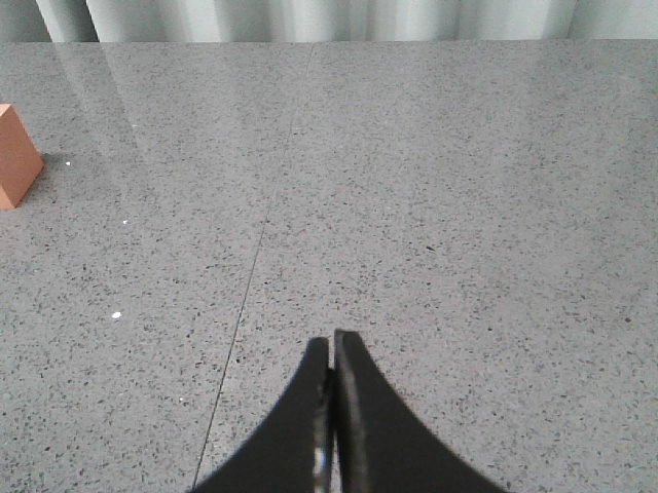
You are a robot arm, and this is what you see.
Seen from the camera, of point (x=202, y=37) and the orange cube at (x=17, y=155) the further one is point (x=202, y=37).
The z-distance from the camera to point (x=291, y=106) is 0.515m.
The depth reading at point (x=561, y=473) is 0.244m.
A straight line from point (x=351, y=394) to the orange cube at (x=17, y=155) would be 0.428m long.
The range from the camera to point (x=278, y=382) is 0.286m.
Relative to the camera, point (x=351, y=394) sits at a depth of 0.086m.
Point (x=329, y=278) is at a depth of 0.341m.
